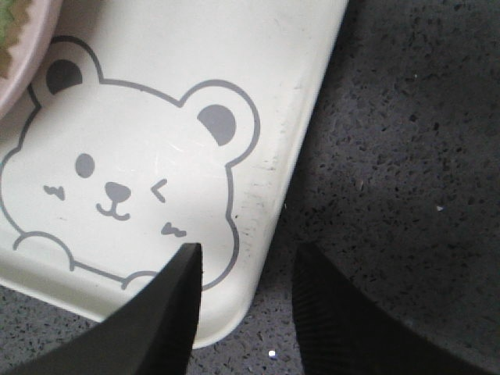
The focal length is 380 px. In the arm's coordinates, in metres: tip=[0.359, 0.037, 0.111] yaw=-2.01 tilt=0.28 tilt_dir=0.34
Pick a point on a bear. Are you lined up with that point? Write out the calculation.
Bear: pixel (117, 173)
Going straight down, the gripper lands at: (266, 233)
Gap right in the image ≈ -0.067 m
Gap up in the image ≈ 0.020 m
Image right, in the arm's axes = (cos(yaw), sin(yaw)) = (cos(-2.01), sin(-2.01)) = (-0.425, -0.905)
Image up, in the arm's axes = (-sin(yaw), cos(yaw)) = (0.905, -0.425)
Move = gap right · image right + gap up · image up = -0.067 · (-0.425, -0.905) + 0.020 · (0.905, -0.425) = (0.047, 0.052) m
Goal = tip + move = (0.359, 0.037) + (0.047, 0.052) = (0.406, 0.089) m
Distance to move = √(0.047² + 0.052²) = 0.070 m
Lined up (within 0.02 m)? 0.070 ≥ 0.02, so no
